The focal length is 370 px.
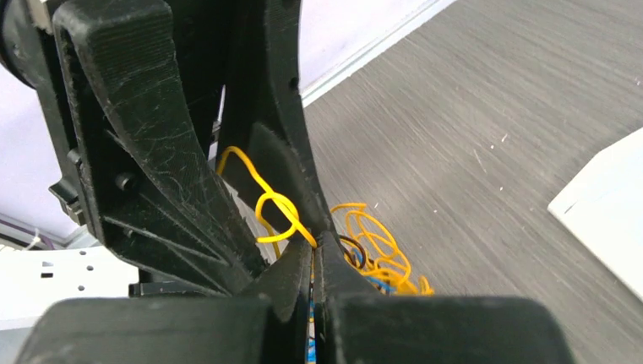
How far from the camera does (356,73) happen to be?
0.574 m

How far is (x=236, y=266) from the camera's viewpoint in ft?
0.421

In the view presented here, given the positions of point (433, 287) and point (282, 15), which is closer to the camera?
point (282, 15)

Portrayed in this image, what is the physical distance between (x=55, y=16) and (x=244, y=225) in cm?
7.7

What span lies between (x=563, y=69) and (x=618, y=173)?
178mm

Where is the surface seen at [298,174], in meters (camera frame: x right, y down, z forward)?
(-0.009, -0.003, 0.146)

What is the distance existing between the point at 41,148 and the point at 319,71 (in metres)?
0.450

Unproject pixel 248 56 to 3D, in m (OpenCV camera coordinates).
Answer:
(-0.026, -0.044, 0.130)

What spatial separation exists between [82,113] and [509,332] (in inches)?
4.19

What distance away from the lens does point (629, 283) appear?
0.938 ft

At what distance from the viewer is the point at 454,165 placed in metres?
0.430

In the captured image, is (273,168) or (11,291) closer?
(273,168)

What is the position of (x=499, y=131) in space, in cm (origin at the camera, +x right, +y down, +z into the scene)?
(21.0, -5.9, 43.1)

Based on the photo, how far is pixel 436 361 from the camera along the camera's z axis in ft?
0.099

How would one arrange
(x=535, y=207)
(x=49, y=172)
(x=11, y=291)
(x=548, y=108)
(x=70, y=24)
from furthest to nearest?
(x=49, y=172), (x=548, y=108), (x=535, y=207), (x=11, y=291), (x=70, y=24)

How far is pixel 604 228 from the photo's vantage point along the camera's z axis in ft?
0.988

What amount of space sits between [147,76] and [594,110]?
464 millimetres

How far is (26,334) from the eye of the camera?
0.551 metres

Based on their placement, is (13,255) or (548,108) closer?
(13,255)

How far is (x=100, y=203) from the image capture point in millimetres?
120

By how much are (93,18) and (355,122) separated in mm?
461

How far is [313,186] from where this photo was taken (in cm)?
15.0

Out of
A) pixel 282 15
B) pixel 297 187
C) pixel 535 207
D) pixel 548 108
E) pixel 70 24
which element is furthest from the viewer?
pixel 548 108
